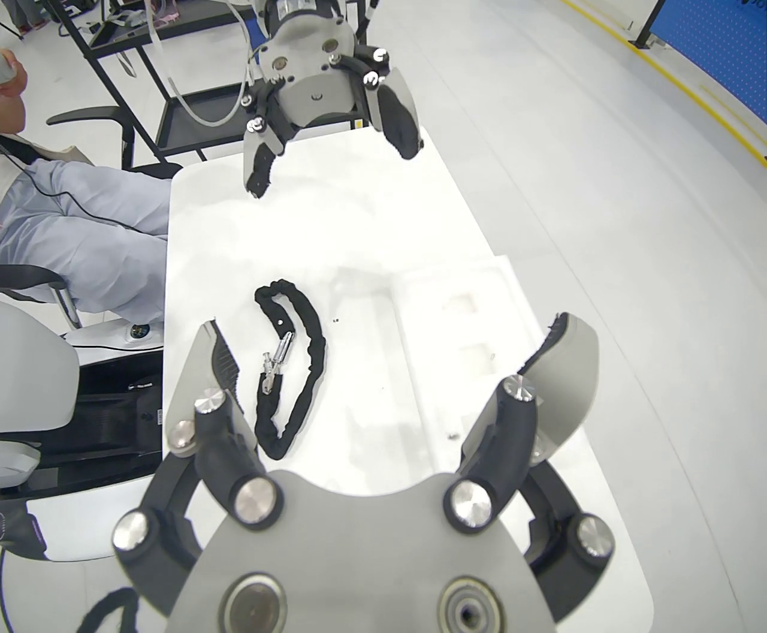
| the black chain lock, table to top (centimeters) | 2.2 |
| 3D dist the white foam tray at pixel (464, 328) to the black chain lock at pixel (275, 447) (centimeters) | 31.8 |
